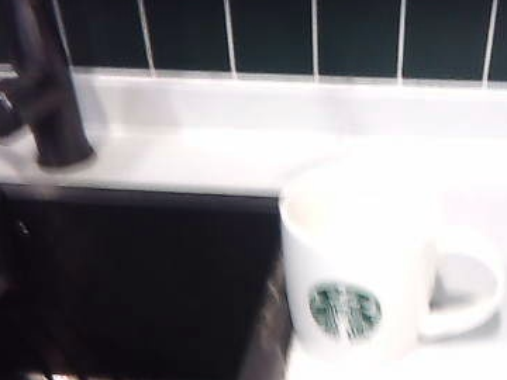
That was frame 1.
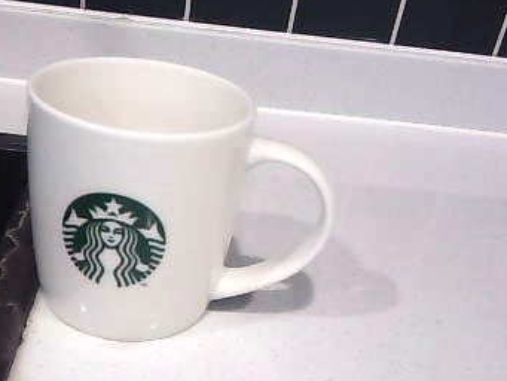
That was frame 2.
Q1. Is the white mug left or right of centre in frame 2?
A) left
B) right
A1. A

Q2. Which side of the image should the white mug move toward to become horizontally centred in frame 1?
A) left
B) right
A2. A

